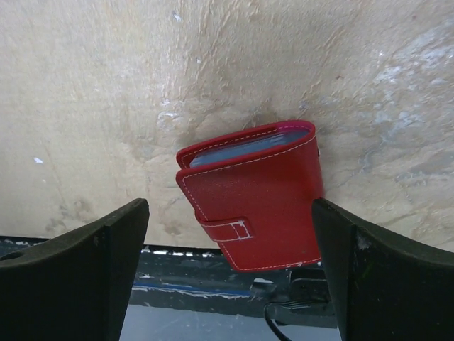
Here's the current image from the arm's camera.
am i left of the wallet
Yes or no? Yes
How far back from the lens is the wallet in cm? 15.0cm
